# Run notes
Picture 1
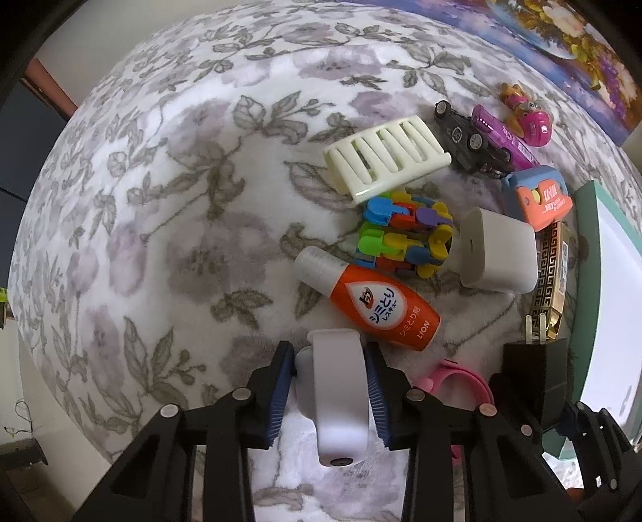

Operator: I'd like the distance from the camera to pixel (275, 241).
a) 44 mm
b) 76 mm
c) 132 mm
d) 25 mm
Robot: c
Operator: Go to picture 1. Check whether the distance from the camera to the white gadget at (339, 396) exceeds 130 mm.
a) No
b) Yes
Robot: a
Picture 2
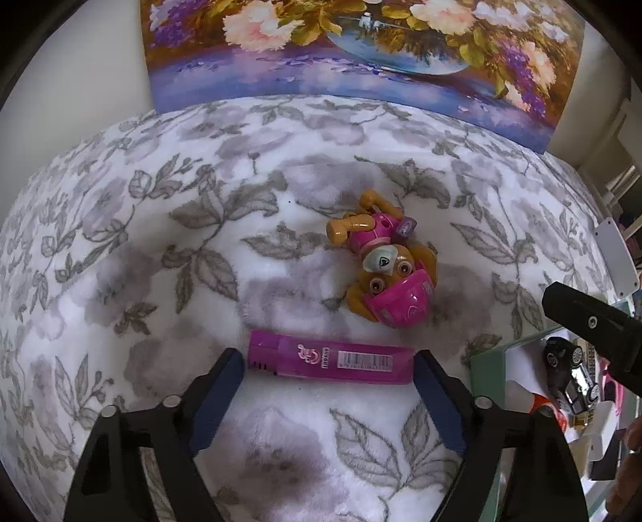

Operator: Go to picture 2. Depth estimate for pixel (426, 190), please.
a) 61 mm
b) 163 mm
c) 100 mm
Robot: b
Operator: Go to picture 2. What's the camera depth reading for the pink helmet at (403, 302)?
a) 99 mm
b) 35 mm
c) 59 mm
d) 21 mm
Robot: a
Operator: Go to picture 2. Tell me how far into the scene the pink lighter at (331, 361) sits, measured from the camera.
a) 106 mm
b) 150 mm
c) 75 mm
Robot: a
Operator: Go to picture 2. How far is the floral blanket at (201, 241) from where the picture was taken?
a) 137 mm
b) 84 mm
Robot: a
